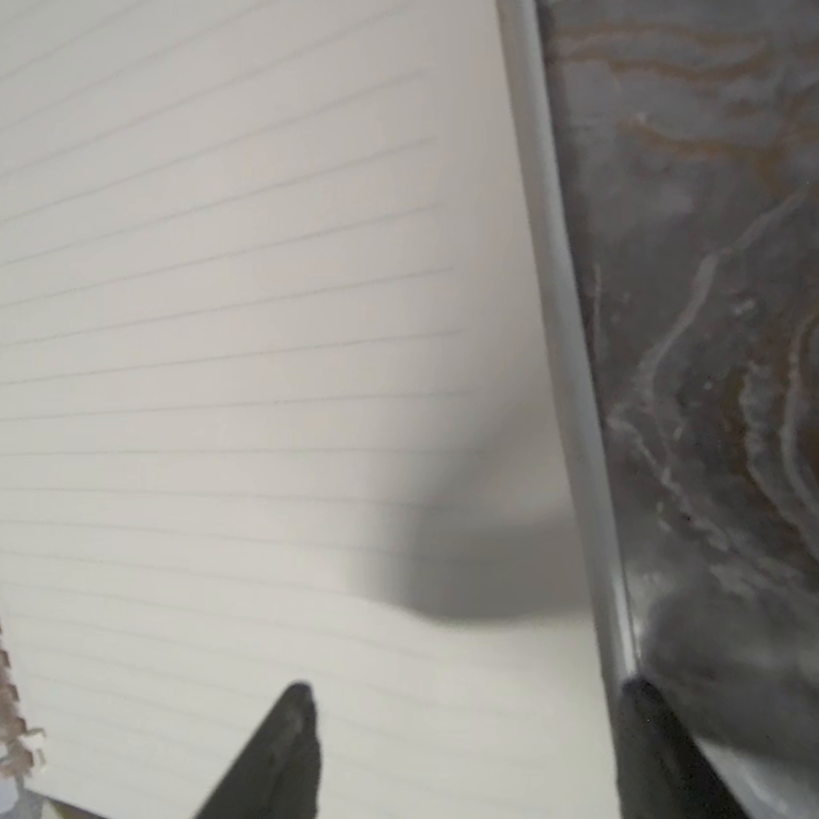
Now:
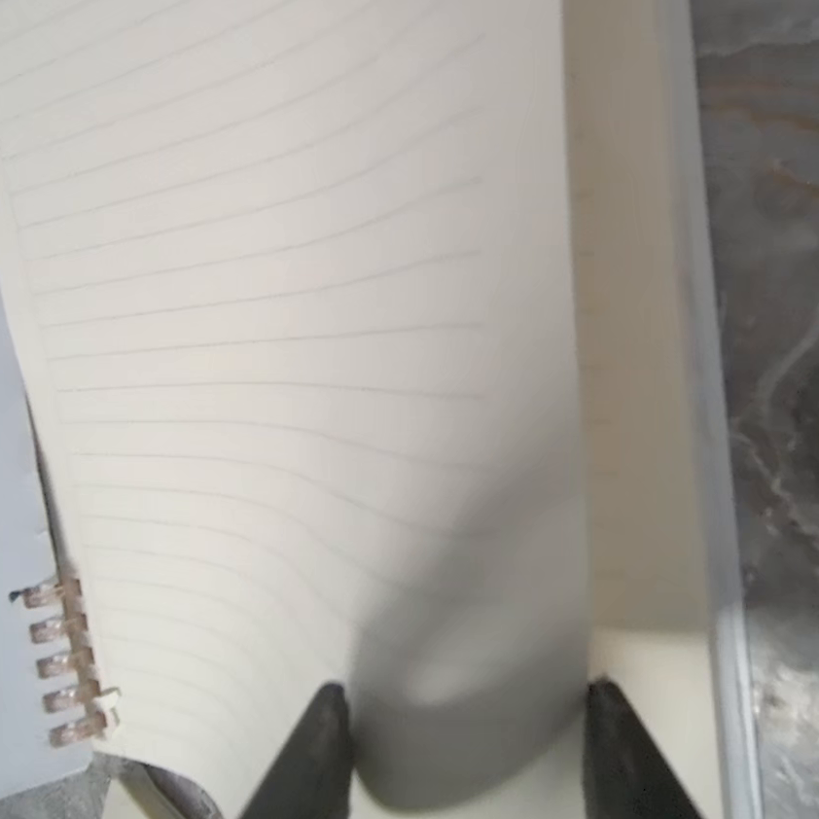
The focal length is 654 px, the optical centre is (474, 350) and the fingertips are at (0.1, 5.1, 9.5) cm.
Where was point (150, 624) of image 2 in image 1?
[73, 664]
